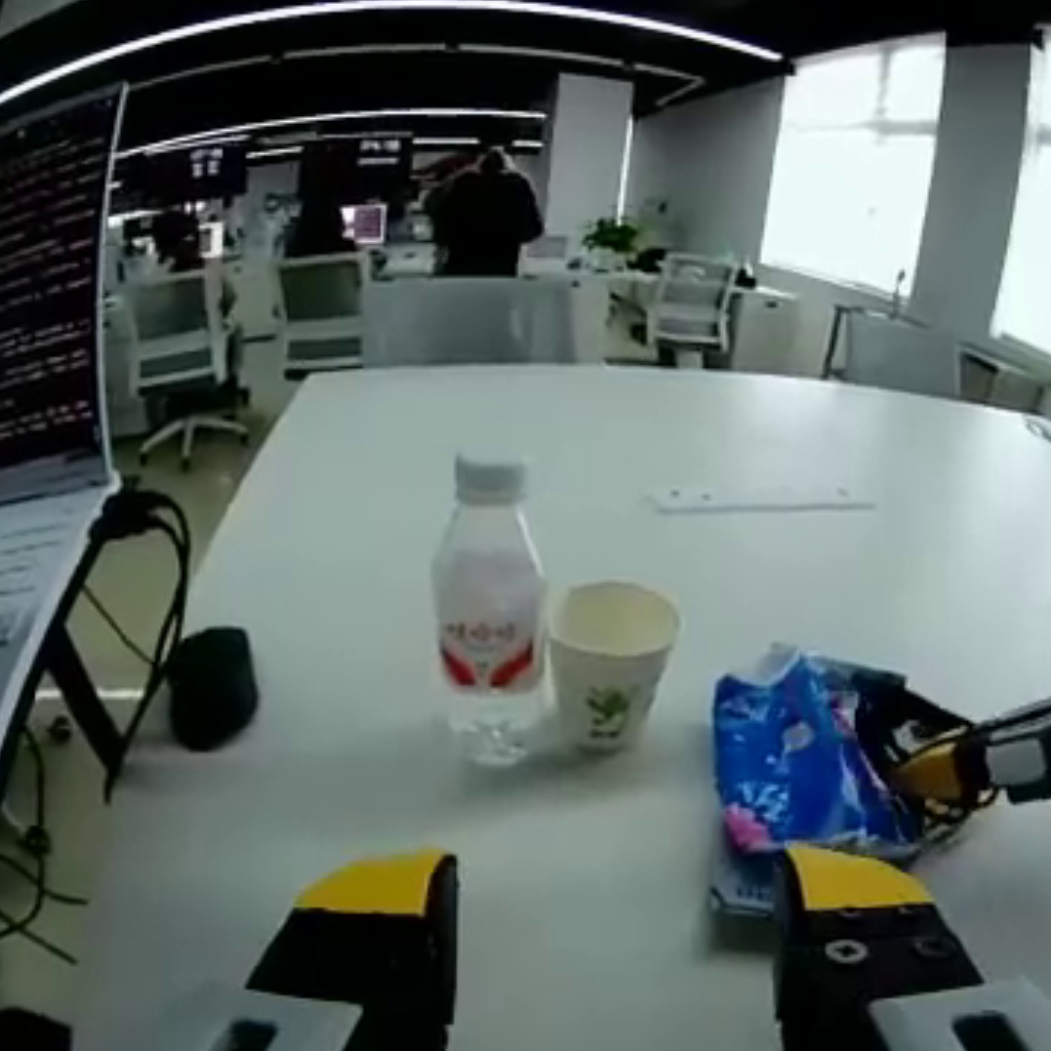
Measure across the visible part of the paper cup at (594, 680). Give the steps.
True size ≈ 9.5 cm
Edges: (573, 740), (630, 584)
Size in pixels = sqrt((630 - 573)^2 + (740 - 584)^2) = 166 px
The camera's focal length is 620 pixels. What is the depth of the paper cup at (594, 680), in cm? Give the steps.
Depth = focal length * true size / size in pixels = 620 * 9.5 / 166 = 35.5 cm
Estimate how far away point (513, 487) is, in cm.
25.6
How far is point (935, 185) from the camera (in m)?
2.562
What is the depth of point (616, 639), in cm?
35.3
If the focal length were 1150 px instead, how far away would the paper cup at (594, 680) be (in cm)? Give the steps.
Depth = focal length * true size / size in pixels = 1150 * 9.5 / 166 = 65.8 cm
